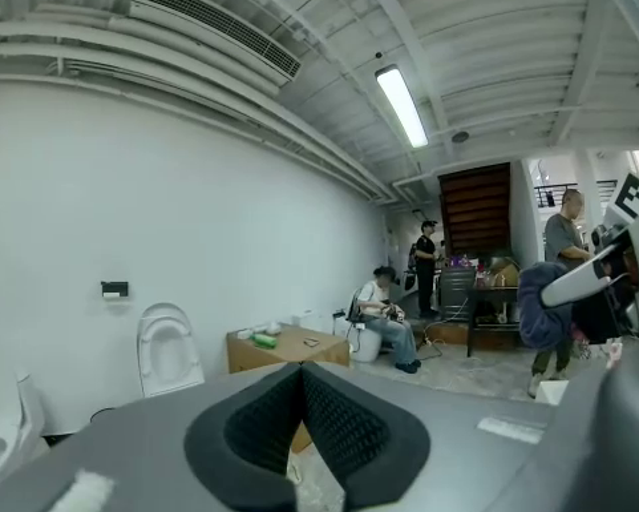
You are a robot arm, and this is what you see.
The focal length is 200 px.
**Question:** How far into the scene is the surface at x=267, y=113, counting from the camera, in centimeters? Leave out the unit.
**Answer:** 152.4

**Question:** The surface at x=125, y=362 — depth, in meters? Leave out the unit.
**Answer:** 0.836

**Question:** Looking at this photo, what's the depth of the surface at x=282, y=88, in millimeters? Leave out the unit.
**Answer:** 1583

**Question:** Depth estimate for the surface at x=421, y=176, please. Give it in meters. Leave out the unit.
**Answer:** 2.946

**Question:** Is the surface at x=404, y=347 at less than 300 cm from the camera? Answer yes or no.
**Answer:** Yes.

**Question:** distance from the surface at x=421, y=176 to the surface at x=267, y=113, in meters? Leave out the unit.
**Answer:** 2.509

